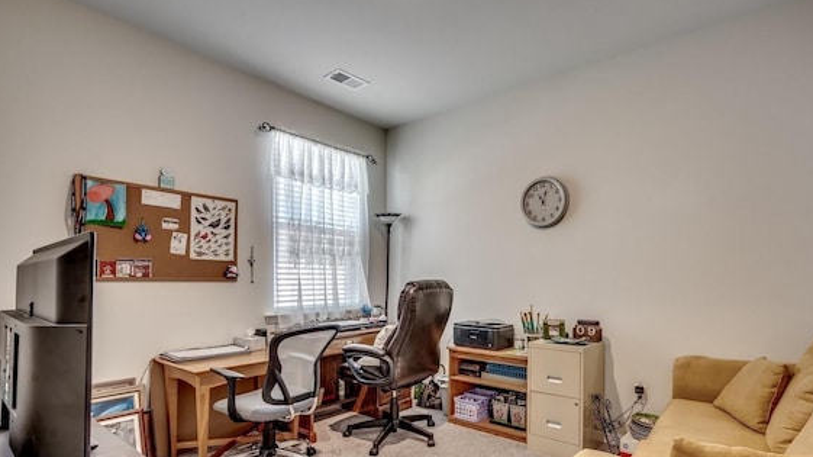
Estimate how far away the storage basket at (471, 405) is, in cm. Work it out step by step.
Endpoints: (453, 406), (489, 406)
Actual span ≈ 30.6 cm
Span in the image = 489 - 453 = 36 px
Focal length ≈ 430 px
Depth = focal length × actual span / span in the image = 430 × 30.6 / 36 = 365.5 cm
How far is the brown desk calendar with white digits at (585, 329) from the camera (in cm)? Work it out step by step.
Endpoints: (572, 330), (602, 330)
Actual span ≈ 22.6 cm
Span in the image = 602 - 572 = 30 px
Depth = focal length × actual span / span in the image = 430 × 22.6 / 30 = 323.9 cm
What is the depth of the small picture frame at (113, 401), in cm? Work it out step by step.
Endpoints: (91, 408), (140, 397)
Actual span ≈ 31.1 cm
Span in the image = √((140 - 91)² + (408 - 397)²) = 50 px
Depth = focal length × actual span / span in the image = 430 × 31.1 / 50 = 267.5 cm
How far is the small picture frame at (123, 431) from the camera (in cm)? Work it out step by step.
Endpoints: (99, 424), (143, 424)
Actual span ≈ 27.8 cm
Span in the image = 143 - 99 = 44 px
Depth = focal length × actual span / span in the image = 430 × 27.8 / 44 = 271.7 cm
